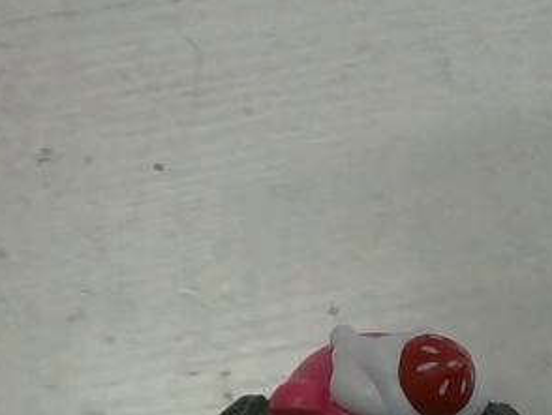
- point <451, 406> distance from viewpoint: 4.5 inches.
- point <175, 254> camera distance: 7.7 inches.
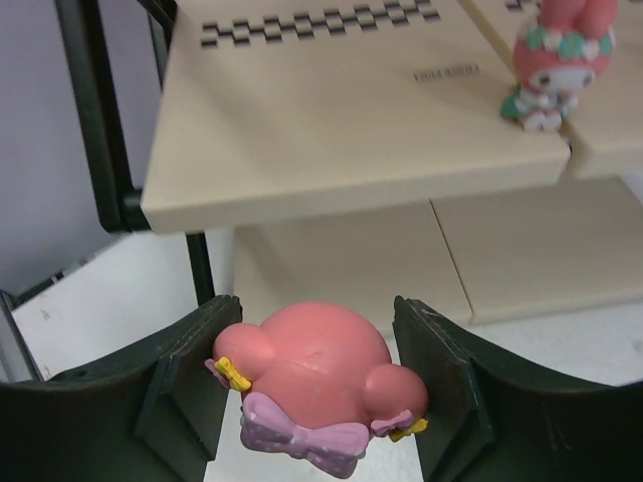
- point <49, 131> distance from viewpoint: 15.7 inches.
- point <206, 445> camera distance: 4.2 inches.
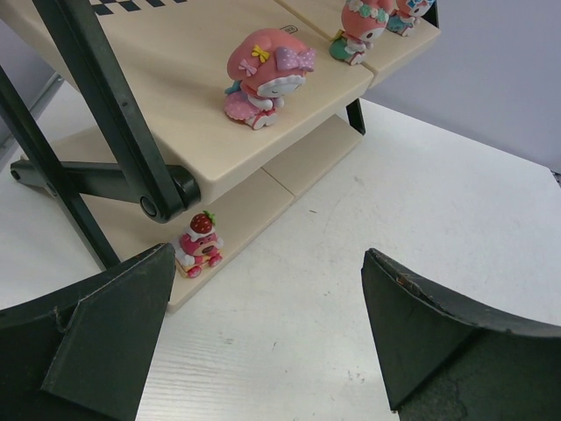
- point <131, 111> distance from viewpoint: 6.4 inches.
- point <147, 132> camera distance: 6.6 inches.
